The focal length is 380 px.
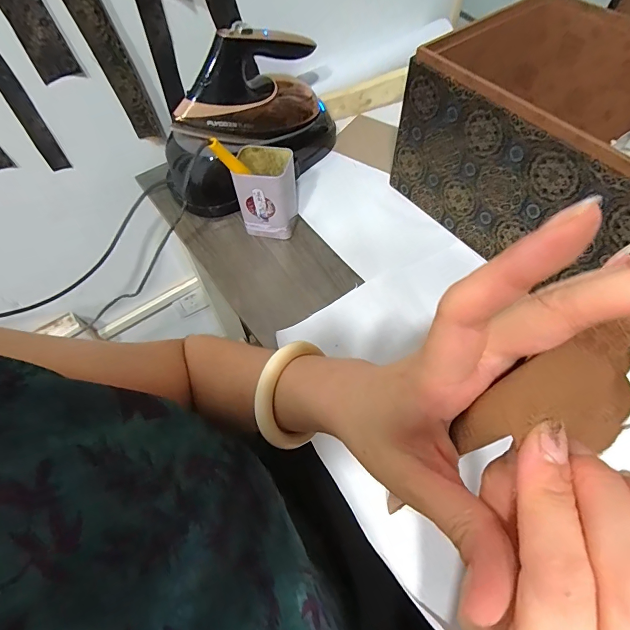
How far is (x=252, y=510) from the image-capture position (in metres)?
0.25

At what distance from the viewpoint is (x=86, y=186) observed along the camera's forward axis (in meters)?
0.59

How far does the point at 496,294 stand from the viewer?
0.379ft

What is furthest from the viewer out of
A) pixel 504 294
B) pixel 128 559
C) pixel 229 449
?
pixel 229 449

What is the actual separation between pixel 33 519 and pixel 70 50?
0.52m

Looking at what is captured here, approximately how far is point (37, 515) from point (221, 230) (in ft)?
1.54

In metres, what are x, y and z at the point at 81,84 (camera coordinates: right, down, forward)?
(-0.298, -0.294, 0.491)

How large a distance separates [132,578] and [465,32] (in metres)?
0.62

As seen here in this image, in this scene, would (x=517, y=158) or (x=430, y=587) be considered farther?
(x=517, y=158)

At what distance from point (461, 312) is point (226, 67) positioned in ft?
1.67

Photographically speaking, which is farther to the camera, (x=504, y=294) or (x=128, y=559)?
(x=128, y=559)

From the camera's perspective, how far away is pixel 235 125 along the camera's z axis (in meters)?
0.53

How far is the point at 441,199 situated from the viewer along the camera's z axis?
21.86 inches

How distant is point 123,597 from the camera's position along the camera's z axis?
0.560ft

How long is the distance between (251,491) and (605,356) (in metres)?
0.22

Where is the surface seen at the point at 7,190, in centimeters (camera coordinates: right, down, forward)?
(-42.7, -17.4, 53.5)

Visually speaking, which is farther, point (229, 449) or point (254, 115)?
point (254, 115)

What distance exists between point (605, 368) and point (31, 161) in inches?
26.46

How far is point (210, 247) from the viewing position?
1.883 ft

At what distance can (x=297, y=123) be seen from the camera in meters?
0.59

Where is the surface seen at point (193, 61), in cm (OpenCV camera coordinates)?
(-18.5, -38.8, 58.9)

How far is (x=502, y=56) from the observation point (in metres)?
0.58

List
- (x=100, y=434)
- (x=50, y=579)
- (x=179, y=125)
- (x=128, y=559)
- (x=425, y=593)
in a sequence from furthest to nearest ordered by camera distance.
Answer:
(x=179, y=125) > (x=425, y=593) > (x=100, y=434) > (x=128, y=559) > (x=50, y=579)
